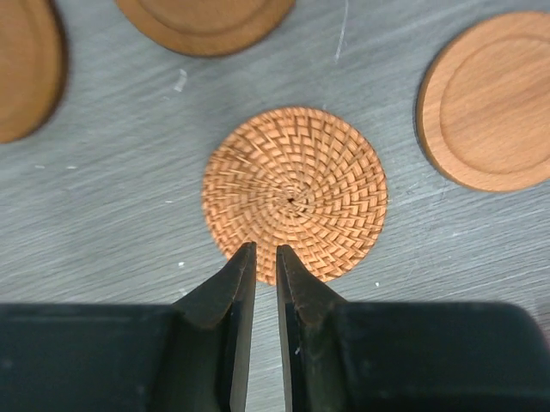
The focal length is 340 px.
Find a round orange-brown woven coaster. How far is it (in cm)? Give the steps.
Position in the image: (295, 179)
Opposite edges: (202, 199), (385, 190)
Apparent span = √((385 - 202)² + (199 - 190)²) = 183 px
Physical span ≈ 10.6 cm
Depth = focal length × physical span / apparent span = 340 × 10.6 / 183 = 19.7 cm
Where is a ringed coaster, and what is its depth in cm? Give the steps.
Position in the image: (484, 106)
Opposite edges: (483, 21), (483, 190)
Apparent span = 190 - 21 = 169 px
Physical span ≈ 8.5 cm
Depth = focal length × physical span / apparent span = 340 × 8.5 / 169 = 17.1 cm
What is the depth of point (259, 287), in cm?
21.6
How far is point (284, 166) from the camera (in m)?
0.192
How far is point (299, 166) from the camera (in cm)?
19.1
